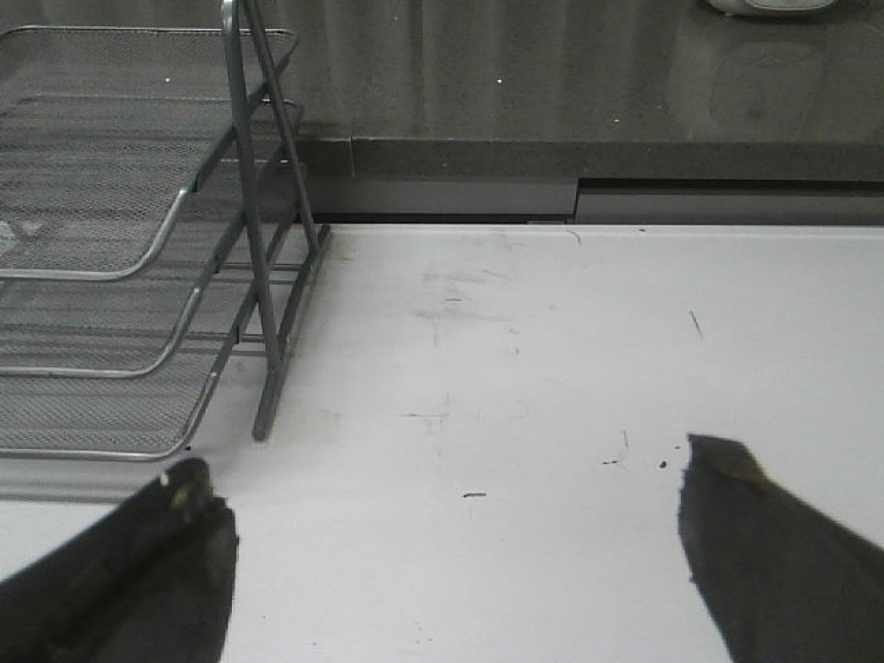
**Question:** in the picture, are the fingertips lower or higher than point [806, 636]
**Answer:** higher

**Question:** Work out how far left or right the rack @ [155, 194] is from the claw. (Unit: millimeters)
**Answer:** 184 left

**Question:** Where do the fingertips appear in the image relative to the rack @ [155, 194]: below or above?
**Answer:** below

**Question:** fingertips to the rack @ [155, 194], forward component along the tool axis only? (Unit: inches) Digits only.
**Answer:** 13.1

